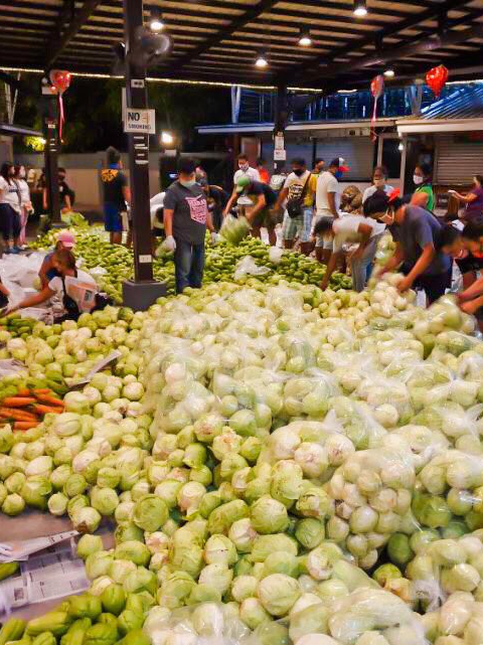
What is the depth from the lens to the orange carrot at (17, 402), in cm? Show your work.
Opposite edges: (2, 401), (37, 401)
Actual size across the line of sight ≈ 24.2 cm
Size in pixels = 37 − 2 = 35 px
Focal length ≈ 630 px
Depth = focal length × actual size / size in pixels = 630 × 24.2 / 35 = 435.6 cm
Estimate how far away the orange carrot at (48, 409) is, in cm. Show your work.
Opposite edges: (33, 406), (63, 410)
Actual size across the line of sight ≈ 21.3 cm
Size in pixels = √((63 − 33)² + (410 − 406)²) = 30 px
Depth = focal length × actual size / size in pixels = 630 × 21.3 / 30 = 447.3 cm
